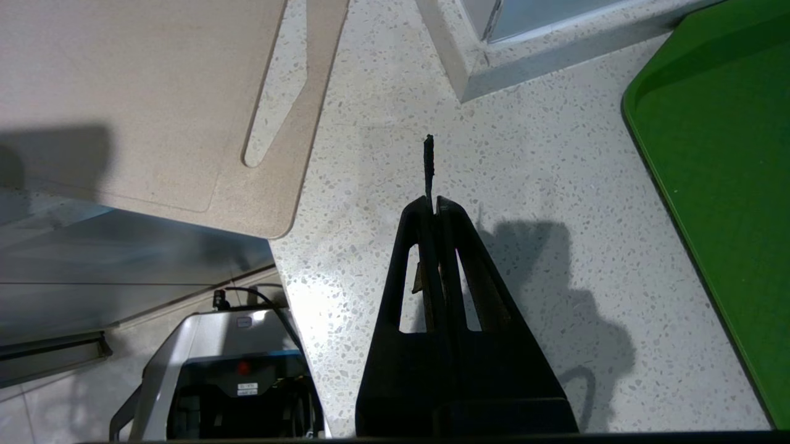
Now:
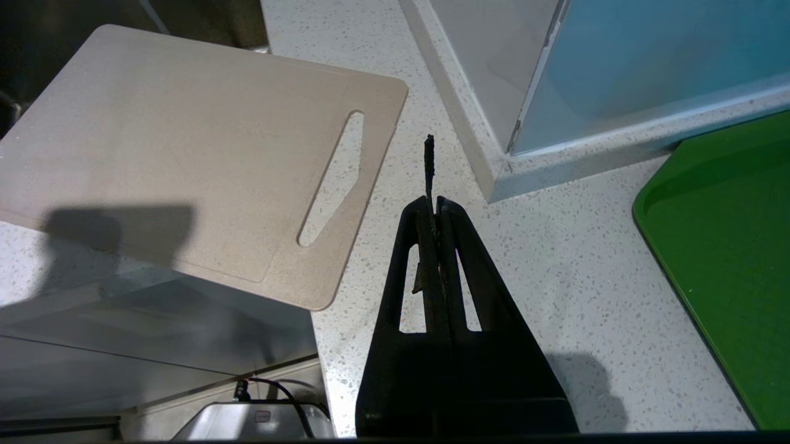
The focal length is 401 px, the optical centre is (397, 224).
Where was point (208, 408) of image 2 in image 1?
[189, 319]
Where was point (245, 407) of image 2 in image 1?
[226, 315]
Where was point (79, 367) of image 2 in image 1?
[37, 299]
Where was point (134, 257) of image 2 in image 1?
[49, 192]
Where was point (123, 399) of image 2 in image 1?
[102, 317]
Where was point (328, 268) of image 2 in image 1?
[282, 190]
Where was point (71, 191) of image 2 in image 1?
out of view
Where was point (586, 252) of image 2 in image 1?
[569, 154]
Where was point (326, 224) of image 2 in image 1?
[273, 138]
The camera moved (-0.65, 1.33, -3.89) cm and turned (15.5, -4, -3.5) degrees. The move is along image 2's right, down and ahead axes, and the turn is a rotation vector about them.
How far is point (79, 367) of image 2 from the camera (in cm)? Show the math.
Same point in image 1: (37, 299)
Lens distortion: small
With the camera's turn undone = (37, 299) rotated by (-15.5, 4, 3.5) degrees = (51, 389)
Parallax in x = 51 - 79 = -28 px
Pixels from centre = 51 - 397 = -346 px
Depth = (focal length · move right - pixels from centre · move ahead) / parallax = (401 · (-0.65) - (-346) · (-3.89)) / (-28) = (-260.65 - 1345.94) / (-28) = -1606.59 / (-28) = 57.4 cm
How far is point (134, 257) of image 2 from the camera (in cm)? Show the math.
Same point in image 1: (49, 192)
Lens distortion: small
With the camera's turn undone = (49, 192) rotated by (-15.5, 4, 3.5) degrees = (92, 281)
Parallax in x = 92 - 134 = -42 px
Pixels from centre = 92 - 397 = -305 px
Depth = (focal length · move right - pixels from centre · move ahead) / parallax = (401 · (-0.65) - (-305) · (-3.89)) / (-42) = (-260.65 - 1186.45) / (-42) = -1447.1 / (-42) = 34.5 cm
